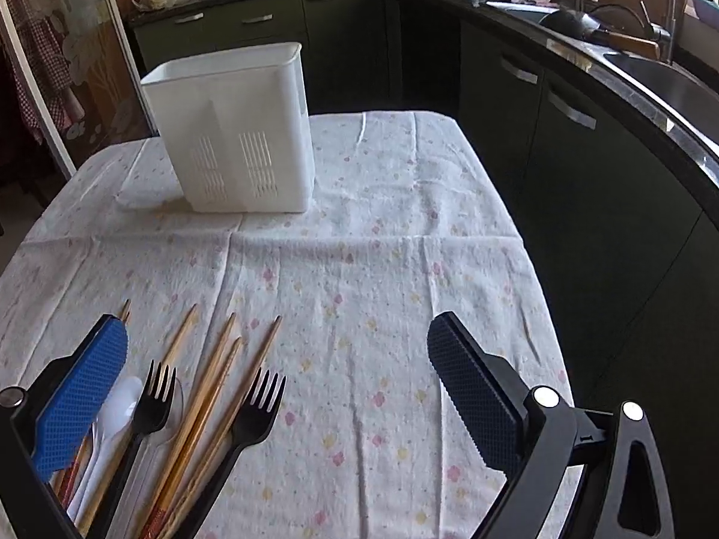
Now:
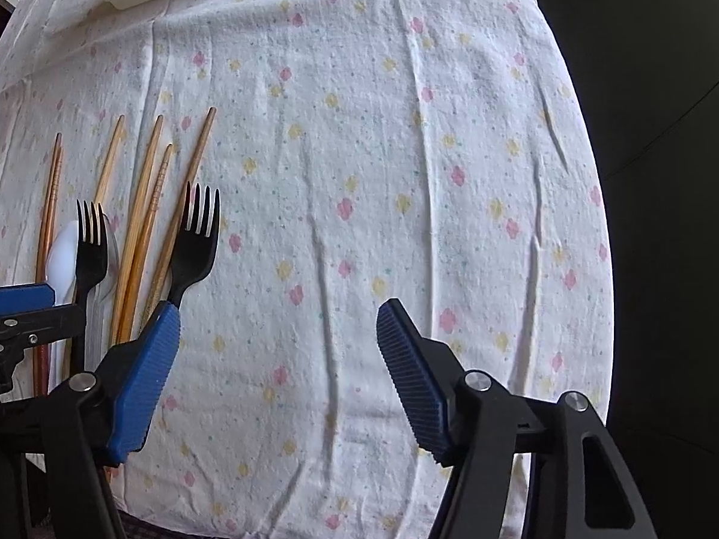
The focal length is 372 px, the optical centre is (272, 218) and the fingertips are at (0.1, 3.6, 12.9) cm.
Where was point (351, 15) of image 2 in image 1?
[389, 259]
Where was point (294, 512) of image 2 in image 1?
out of view
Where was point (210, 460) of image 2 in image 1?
out of view
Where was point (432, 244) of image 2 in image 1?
[442, 422]
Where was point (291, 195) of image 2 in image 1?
[338, 388]
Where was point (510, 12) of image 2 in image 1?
[502, 255]
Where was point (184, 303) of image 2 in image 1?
[240, 459]
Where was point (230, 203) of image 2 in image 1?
[289, 389]
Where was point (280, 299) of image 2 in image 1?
[325, 461]
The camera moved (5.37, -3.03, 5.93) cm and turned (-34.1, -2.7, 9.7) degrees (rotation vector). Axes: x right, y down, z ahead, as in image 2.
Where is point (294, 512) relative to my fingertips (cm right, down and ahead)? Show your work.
Same point in image 1: out of view, so can't triangulate
Depth by eye ≈ 15.2 cm
Right of the camera ≈ 1.2 cm
Down from the camera ≈ 15.7 cm
Offset = (right, down, depth) - fingertips = (1.2, 15.7, 15.2) - (0.1, 3.6, 12.9) = (1.1, 12.1, 2.3) cm
Would the fingertips close on that exact spot? no
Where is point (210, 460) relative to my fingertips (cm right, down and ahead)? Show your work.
Same point in image 1: out of view, so can't triangulate
Depth by eye ≈ 17.4 cm
Right of the camera ≈ -3.5 cm
Down from the camera ≈ 13.6 cm
Offset = (right, down, depth) - fingertips = (-3.5, 13.6, 17.4) - (0.1, 3.6, 12.9) = (-3.6, 10.0, 4.5) cm
Would the fingertips close on that exact spot? no
